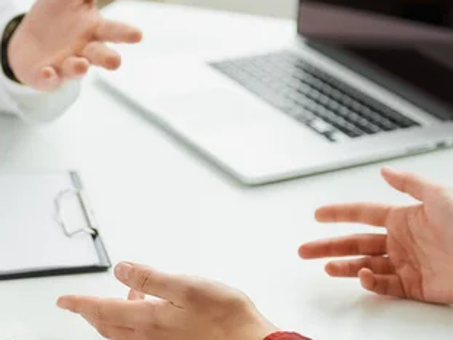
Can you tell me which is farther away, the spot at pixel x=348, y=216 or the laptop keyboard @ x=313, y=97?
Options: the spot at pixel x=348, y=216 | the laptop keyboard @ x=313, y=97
the laptop keyboard @ x=313, y=97
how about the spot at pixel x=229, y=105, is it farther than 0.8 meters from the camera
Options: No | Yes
Yes
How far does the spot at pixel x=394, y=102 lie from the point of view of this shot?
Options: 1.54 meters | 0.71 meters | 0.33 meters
1.54 meters
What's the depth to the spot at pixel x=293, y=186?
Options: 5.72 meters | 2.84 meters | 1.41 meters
1.41 meters
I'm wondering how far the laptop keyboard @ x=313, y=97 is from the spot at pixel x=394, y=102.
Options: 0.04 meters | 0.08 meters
0.08 meters
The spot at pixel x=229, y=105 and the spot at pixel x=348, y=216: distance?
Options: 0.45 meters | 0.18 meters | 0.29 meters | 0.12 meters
0.29 meters
